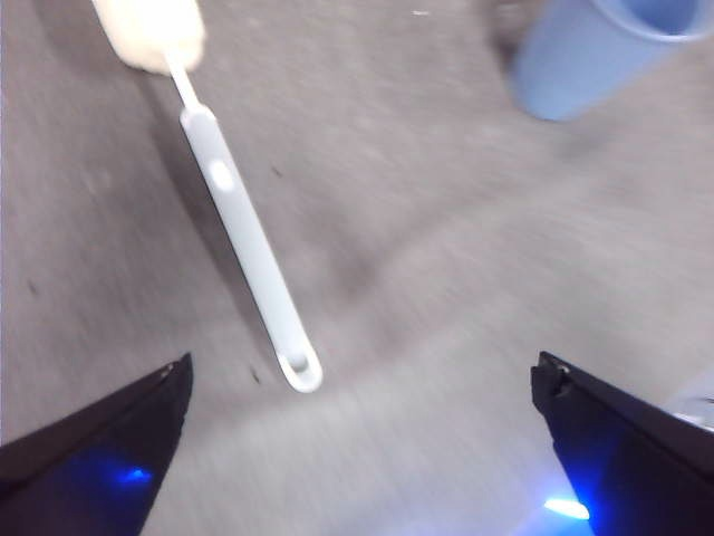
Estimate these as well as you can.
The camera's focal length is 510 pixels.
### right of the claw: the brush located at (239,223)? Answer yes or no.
No

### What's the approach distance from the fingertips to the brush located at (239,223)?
0.161 m

